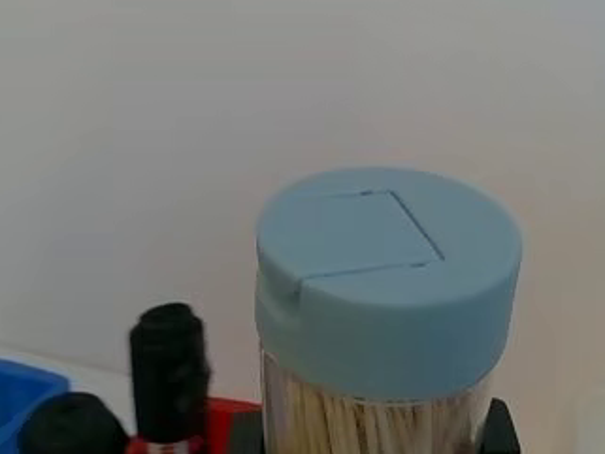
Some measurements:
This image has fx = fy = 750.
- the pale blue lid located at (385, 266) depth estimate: 12 centimeters
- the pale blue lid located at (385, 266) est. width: 4 centimeters
